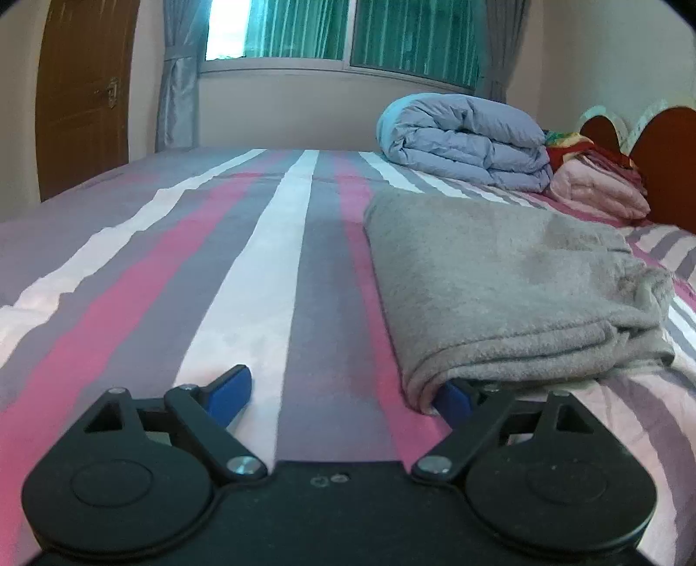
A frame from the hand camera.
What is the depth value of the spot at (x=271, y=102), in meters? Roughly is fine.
1.45 meters
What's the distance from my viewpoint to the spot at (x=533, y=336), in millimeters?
130 millimeters
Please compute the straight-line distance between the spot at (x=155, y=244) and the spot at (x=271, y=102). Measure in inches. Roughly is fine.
60 inches
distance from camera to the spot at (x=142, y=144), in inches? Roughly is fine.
56 inches
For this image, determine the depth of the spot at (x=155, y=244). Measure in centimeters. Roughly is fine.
29 centimeters
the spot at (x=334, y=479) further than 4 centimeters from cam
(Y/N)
Y
